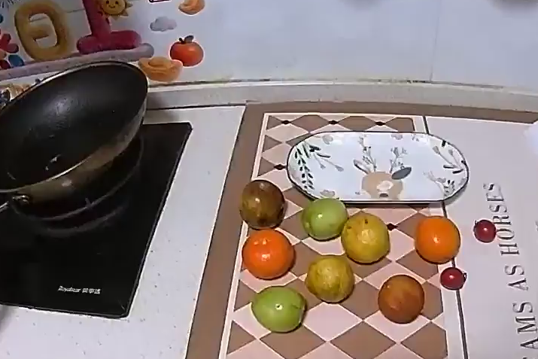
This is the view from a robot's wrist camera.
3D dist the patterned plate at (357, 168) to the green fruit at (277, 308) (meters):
0.286
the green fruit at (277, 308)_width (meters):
0.059
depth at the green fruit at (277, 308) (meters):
0.518
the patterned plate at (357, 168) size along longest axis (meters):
0.278
